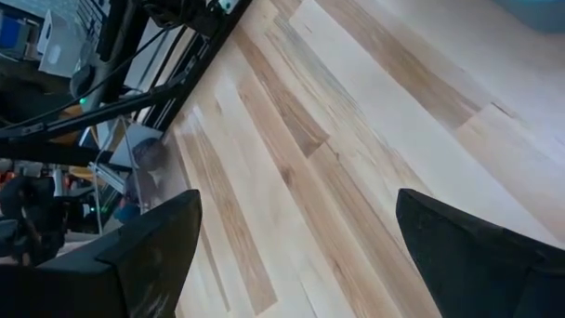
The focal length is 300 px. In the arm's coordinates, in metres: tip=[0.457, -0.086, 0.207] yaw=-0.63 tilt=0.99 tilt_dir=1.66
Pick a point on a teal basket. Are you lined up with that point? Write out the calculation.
Teal basket: pixel (539, 11)
Where the gripper would land if lowered vertically: (458, 230)
Offset right in the picture ~ 0.082 m
Offset up in the picture ~ 0.123 m
Picture right, in the arm's axes = (cos(yaw), sin(yaw)) = (cos(-0.63), sin(-0.63)) = (0.808, -0.589)
Picture up, in the arm's axes = (-sin(yaw), cos(yaw)) = (0.589, 0.808)
Move = offset right * picture right + offset up * picture up = 0.082 * (0.808, -0.589) + 0.123 * (0.589, 0.808) = (0.139, 0.051) m
New position = tip + move = (0.457, -0.086) + (0.139, 0.051) = (0.596, -0.035) m
Length of the move = sqrt(0.139**2 + 0.051**2) = 0.148 m
Lined up (within 0.02 m)? 0.148 >= 0.02, so no
